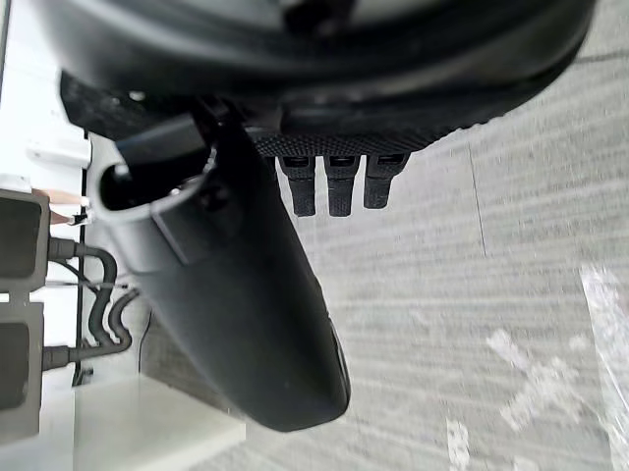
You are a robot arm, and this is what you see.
What's the camera depth reading for the spot at (562,174) in metres? Return JSON.
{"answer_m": 0.505}
What's the camera depth reading for the spot at (355,145) in metres? Return JSON.
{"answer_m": 0.085}
What's the camera depth reading for the spot at (380,214) in metres? Return JSON.
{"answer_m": 0.755}
What's the camera depth reading for the spot at (56,351) in metres? Return JSON.
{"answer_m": 0.906}
What's the camera depth reading for the spot at (523,380) in metres? Return JSON.
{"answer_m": 0.531}
What's the camera depth reading for the spot at (361,326) in metres? Return JSON.
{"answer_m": 0.777}
how far between the spot at (380,214) and the spot at (355,145)
(Unit: metres) Return JSON.
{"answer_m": 0.687}
